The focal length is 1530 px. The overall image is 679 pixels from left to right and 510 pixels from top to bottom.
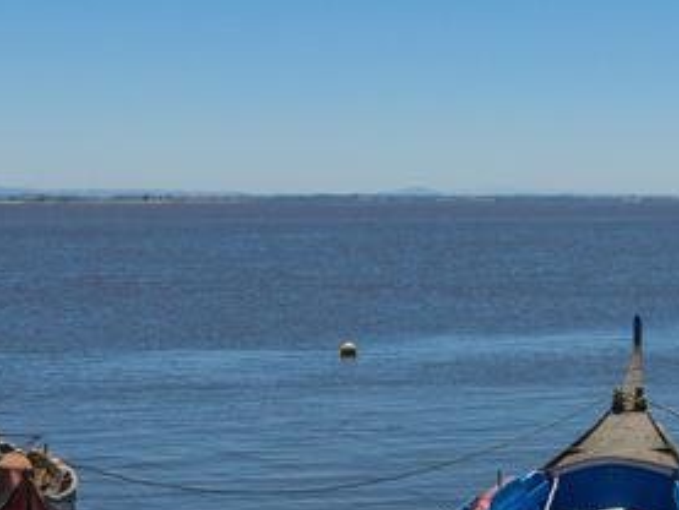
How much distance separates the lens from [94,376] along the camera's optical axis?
41.7 meters

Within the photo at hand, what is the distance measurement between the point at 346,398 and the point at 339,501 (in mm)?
11558

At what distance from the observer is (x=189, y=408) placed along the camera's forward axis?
116 feet

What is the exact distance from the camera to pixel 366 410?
34.6 m

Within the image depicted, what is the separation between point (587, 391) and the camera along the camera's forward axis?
124 ft

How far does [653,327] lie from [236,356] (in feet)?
54.3

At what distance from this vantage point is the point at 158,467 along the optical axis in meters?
28.4

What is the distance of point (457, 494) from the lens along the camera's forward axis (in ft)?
83.2

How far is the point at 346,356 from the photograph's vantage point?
44.6 m

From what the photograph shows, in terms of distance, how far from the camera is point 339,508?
2449 cm

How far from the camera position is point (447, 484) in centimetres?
2628

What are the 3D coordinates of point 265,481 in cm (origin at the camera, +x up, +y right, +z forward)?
(-387, -120, 2668)

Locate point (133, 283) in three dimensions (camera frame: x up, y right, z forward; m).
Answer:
(-1.41, -10.37, 80.54)

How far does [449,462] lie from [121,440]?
710 centimetres

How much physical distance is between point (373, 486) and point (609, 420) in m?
5.41

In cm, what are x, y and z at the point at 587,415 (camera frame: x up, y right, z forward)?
(-360, 555, 3388)

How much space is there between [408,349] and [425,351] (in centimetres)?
82
